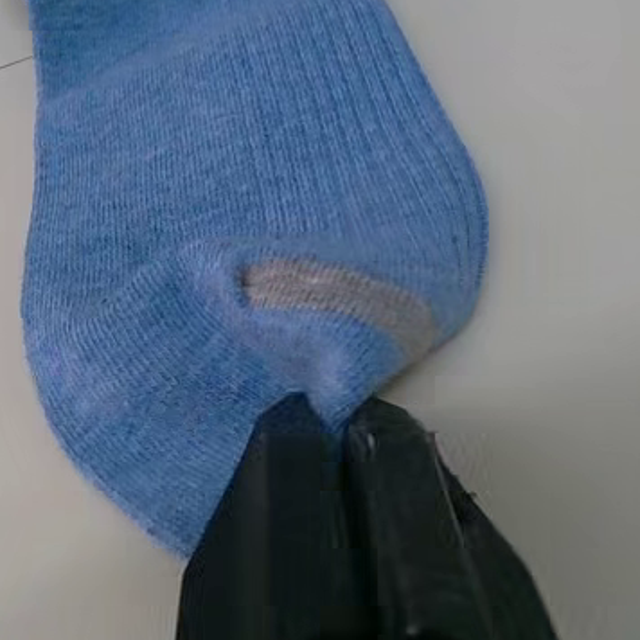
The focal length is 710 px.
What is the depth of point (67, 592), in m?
0.094
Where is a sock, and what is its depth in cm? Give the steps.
Pixel: (259, 207)
Opposite edges: (28, 241), (483, 199)
Size in pixels = sqrt((483 - 28)^2 + (241 - 199)^2) = 457 px
Physical size: about 7.9 cm
Depth = focal length * physical size / size in pixels = 710 * 7.9 / 457 = 12.3 cm
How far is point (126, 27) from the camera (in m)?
0.158
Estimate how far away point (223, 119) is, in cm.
13.3
